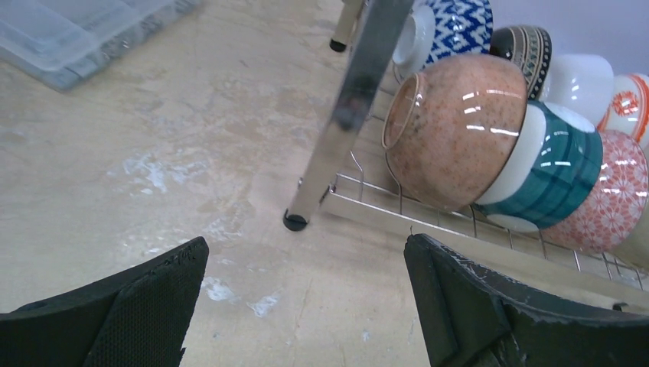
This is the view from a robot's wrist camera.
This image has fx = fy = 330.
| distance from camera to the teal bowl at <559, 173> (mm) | 240 |
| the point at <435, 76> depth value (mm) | 232 |
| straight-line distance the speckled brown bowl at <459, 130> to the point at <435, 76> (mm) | 45 |
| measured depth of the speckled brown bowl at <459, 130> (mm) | 216 |
